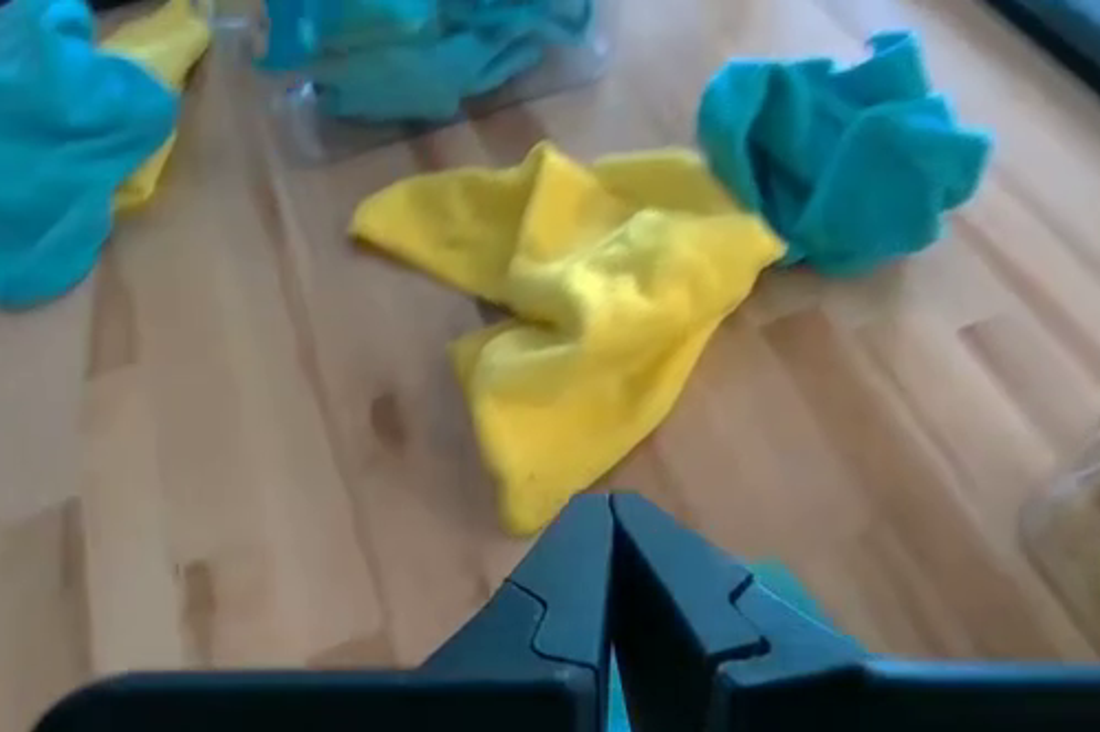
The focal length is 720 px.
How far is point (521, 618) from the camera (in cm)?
6.6
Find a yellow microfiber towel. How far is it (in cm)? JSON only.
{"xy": [609, 245], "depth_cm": 36.4}
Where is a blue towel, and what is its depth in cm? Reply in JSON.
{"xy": [31, 117], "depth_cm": 42.4}
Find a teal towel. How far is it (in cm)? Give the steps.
Pixel: (845, 155)
Edges: (781, 61), (922, 248)
Size in the image = sqrt((922 - 781)^2 + (248 - 61)^2) = 234 px
Physical size ≈ 11.8 cm
Depth = focal length * physical size / size in the image = 720 * 11.8 / 234 = 36.3 cm
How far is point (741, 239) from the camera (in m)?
0.341
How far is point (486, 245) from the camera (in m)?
0.410
